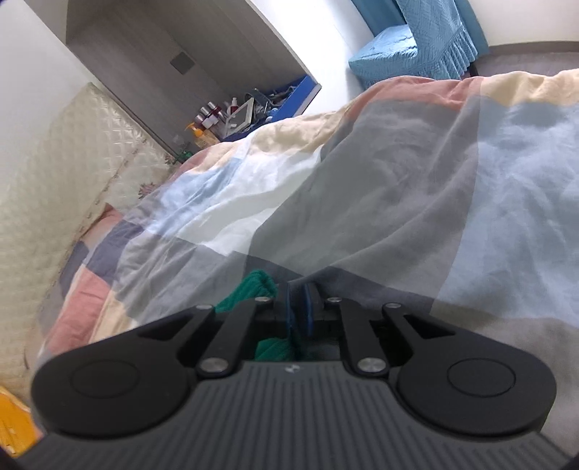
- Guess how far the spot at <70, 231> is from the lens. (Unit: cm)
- 69.7 centimeters
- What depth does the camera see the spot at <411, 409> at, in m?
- 0.040 meters
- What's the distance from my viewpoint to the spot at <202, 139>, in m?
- 0.918 meters
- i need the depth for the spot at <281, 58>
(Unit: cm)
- 86.9 centimeters
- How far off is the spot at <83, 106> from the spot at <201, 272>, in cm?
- 97.1 centimeters
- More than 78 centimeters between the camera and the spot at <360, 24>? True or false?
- true
